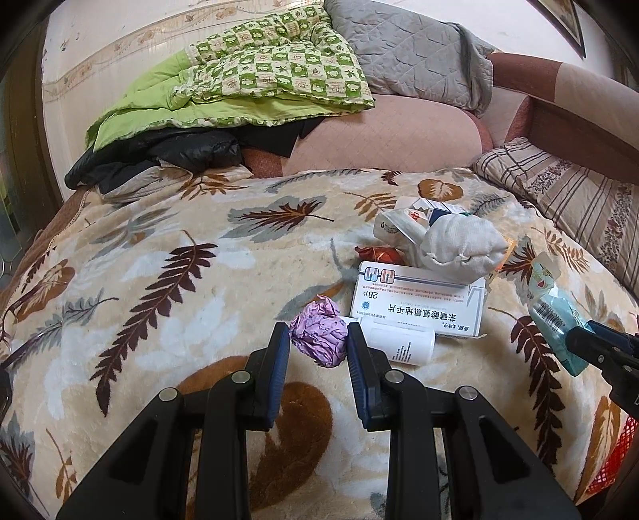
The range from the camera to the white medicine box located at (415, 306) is 19 centimetres.
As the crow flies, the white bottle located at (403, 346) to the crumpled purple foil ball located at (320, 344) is 8 centimetres.
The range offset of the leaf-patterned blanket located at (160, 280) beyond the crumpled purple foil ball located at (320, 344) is 12 centimetres.
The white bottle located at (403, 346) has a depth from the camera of 16 centimetres.
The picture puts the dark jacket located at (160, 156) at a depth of 39 centimetres.
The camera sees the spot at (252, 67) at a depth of 40 centimetres.
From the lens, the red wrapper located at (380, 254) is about 23 centimetres away.
